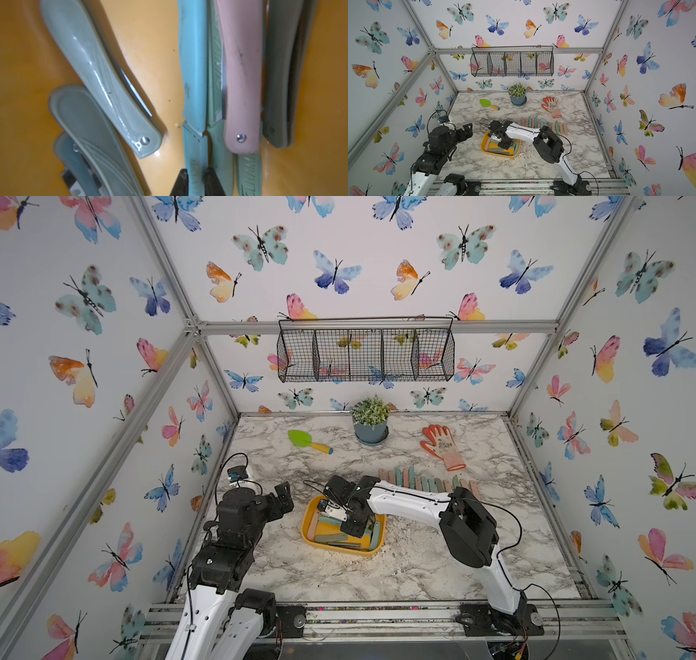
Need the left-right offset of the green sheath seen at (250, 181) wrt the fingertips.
42 millimetres to the right
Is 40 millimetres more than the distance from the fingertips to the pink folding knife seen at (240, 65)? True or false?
false
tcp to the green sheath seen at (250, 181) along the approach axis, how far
7 millimetres
